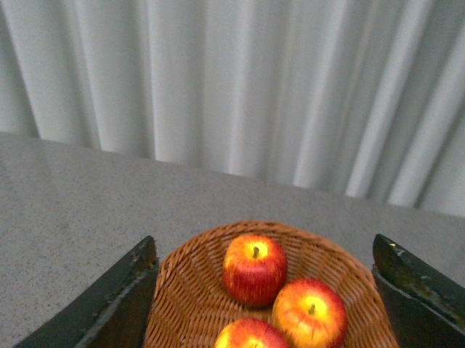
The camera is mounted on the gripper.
> Up or down from the gripper's aim in the wrist cam: how far to the apple seen at (309, 315)? Use millimeters.
down 163 mm
> What's the horizontal offset of the apple seen at (309, 315) from the tool tip in this view? Use millimeters.
right 57 mm
> How far in front of the tool tip does the apple seen at (309, 315) sit along the approach axis, ignoring sideways offset? Use millimeters.
79 mm
